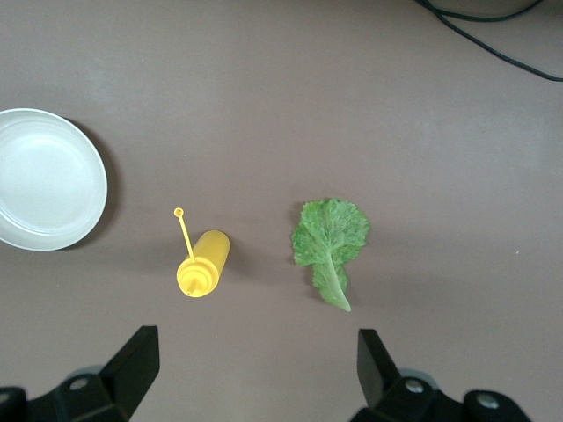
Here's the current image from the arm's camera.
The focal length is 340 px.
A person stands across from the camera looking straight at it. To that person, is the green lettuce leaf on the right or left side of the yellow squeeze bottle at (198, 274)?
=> left
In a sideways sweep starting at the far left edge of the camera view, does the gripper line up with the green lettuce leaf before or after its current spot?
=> after
